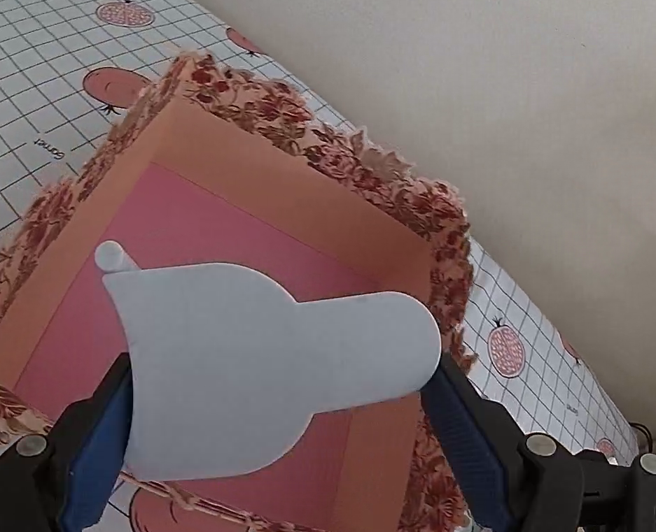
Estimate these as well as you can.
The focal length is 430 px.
<question>So how far is pixel (304, 15) from pixel (322, 15) in cm? Number only.</question>
<answer>2.7</answer>
<question>which one closer to camera, pixel (322, 15) or pixel (133, 362)?</question>
<answer>pixel (133, 362)</answer>
<question>is pixel (283, 210) nearer to camera compared to pixel (101, 417)
Return a boolean.</question>
<answer>False</answer>
<question>In this picture, how far from the camera is pixel (254, 385) in cm? Number only.</question>
<answer>9.9</answer>
<question>What's the camera's distance to pixel (238, 339) in cm? Number only.</question>
<answer>10.0</answer>
<question>Say the depth of pixel (304, 15). Measure in cm. Number only.</question>
<answer>49.9</answer>
